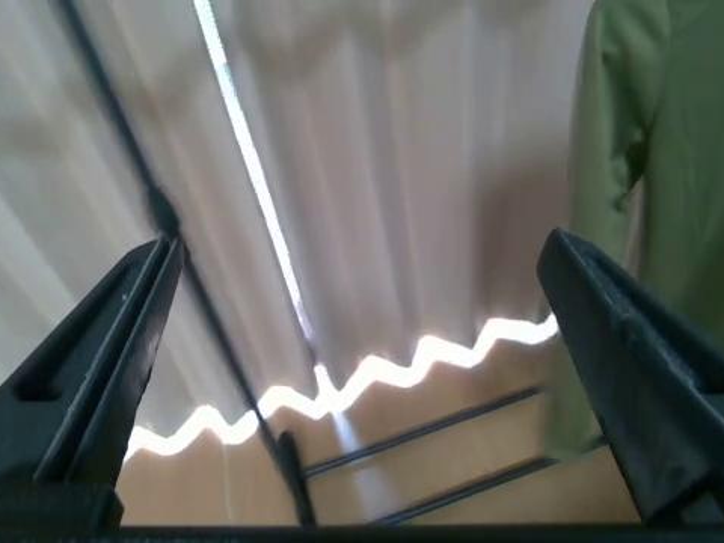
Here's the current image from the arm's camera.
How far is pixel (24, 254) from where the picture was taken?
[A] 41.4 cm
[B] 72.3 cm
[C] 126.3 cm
B
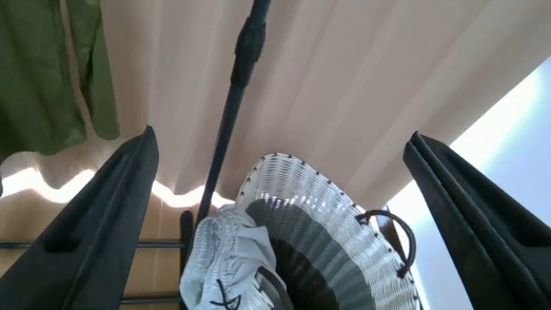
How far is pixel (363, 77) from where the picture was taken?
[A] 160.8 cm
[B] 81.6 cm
B
